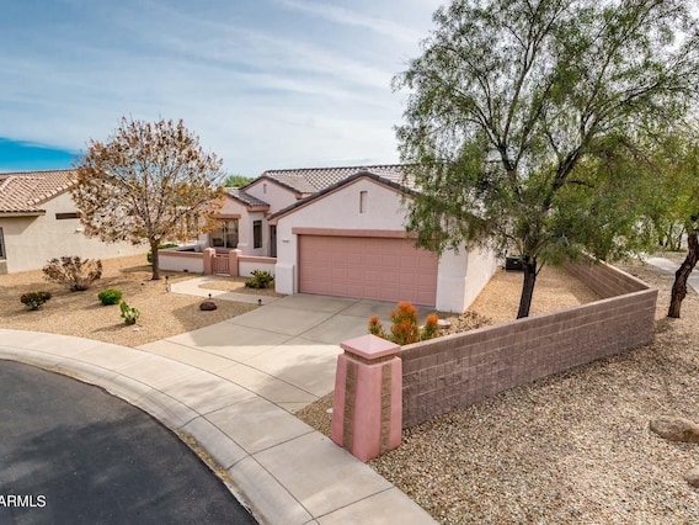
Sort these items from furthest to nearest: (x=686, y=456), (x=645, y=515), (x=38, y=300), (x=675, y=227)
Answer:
(x=38, y=300), (x=675, y=227), (x=686, y=456), (x=645, y=515)

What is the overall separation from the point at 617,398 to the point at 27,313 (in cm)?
1655

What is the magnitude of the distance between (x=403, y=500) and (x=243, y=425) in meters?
2.97

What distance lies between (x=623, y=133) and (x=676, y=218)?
2.17 meters

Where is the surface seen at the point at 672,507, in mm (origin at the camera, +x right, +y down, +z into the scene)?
(3797, 2870, 4927)

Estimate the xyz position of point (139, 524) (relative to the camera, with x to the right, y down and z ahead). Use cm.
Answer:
(-244, 305, 492)

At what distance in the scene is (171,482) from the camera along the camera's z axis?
5.66 metres

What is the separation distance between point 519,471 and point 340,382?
268cm

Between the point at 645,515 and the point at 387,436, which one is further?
the point at 387,436

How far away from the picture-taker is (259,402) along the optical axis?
766cm

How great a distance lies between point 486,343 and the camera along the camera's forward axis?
732 cm

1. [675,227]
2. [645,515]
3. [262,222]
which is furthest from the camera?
[262,222]

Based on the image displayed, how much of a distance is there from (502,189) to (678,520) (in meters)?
6.34

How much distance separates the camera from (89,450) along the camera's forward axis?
6364mm

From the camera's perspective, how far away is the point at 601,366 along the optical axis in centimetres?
922

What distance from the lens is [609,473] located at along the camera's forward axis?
5561mm

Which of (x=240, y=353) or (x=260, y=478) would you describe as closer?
(x=260, y=478)

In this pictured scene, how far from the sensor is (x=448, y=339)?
6.80m

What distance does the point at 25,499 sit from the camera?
5372 millimetres

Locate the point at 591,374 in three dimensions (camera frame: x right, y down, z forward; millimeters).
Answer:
(5070, 2334, 8798)

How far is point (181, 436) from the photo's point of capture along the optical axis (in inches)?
266

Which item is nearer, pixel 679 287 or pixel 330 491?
pixel 330 491

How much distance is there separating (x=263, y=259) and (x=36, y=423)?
1219cm
